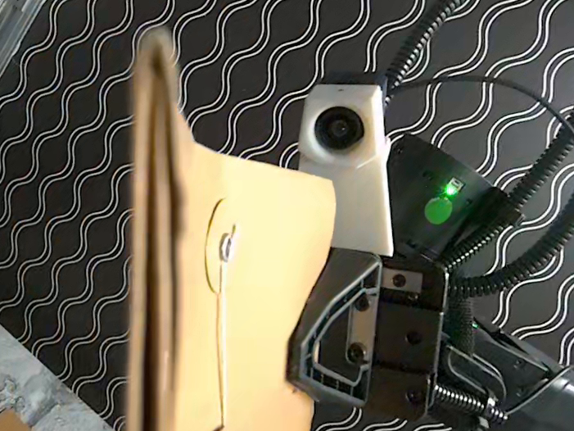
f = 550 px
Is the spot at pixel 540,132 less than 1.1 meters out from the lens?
yep
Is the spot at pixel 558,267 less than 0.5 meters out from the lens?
nope
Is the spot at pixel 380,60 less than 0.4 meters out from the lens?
nope
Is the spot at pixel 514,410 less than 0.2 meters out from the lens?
nope
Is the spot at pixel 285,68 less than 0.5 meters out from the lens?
nope
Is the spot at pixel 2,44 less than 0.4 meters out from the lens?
nope
